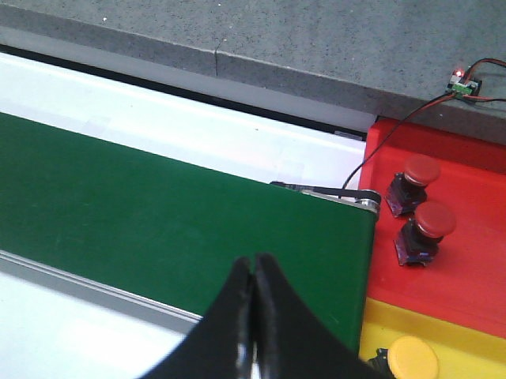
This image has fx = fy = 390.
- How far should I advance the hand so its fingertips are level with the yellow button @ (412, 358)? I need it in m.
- Close to 0.131 m.
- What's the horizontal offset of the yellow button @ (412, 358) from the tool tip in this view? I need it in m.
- 0.117 m right, more or less.
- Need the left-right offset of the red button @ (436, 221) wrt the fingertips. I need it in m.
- Should be 0.170 m right.
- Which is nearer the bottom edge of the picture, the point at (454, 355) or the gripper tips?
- The point at (454, 355) is closer to the bottom edge than the gripper tips.
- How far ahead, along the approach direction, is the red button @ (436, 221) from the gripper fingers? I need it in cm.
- About 23.5 cm, forward only.
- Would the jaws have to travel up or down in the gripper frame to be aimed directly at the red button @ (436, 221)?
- You'd move down.
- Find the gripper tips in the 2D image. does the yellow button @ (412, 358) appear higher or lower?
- In the 2D image, the yellow button @ (412, 358) appears lower than the gripper tips.
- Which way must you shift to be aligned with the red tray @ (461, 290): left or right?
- Confirmed: right.
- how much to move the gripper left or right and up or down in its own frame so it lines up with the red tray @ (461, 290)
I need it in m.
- The gripper should go 0.213 m right and 0.178 m down.
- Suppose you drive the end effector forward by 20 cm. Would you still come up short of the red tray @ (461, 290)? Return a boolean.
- true
